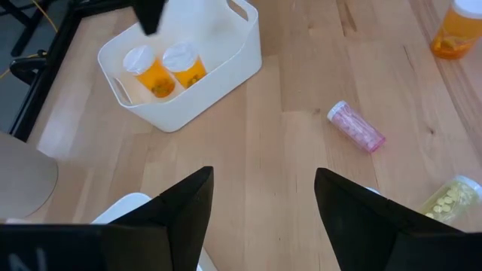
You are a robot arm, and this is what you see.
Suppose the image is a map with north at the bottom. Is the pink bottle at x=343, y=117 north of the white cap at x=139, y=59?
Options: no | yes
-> yes
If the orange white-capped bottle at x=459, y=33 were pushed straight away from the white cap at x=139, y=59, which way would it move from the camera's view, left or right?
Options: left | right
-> right
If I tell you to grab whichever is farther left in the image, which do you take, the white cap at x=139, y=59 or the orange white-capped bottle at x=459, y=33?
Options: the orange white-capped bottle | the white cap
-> the white cap
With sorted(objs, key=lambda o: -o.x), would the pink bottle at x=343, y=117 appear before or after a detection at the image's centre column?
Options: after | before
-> before
